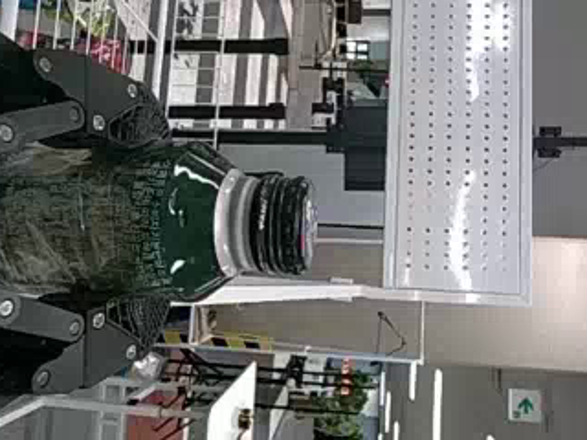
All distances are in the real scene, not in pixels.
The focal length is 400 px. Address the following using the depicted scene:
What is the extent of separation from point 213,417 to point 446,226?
1.070m

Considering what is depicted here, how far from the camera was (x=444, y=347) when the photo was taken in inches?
80.95

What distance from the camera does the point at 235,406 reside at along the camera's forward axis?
1.469 metres

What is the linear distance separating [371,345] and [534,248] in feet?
3.294

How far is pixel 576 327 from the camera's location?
197.6 centimetres

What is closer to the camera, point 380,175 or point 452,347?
point 380,175

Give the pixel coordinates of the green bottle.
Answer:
(191, 220)

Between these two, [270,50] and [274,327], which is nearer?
[270,50]

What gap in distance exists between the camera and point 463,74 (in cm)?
53.4

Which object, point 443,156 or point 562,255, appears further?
point 562,255

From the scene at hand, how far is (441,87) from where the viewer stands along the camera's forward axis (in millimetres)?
536

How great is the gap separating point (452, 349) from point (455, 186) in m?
1.804

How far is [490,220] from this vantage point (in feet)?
1.663

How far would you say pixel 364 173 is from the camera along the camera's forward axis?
154.1cm

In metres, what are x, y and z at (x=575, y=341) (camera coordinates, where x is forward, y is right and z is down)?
(1.969, 1.445, 0.627)

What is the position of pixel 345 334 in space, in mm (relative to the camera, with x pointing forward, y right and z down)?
(2114, 280, 610)

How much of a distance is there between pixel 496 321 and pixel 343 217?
972 mm

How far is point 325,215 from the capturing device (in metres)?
2.253
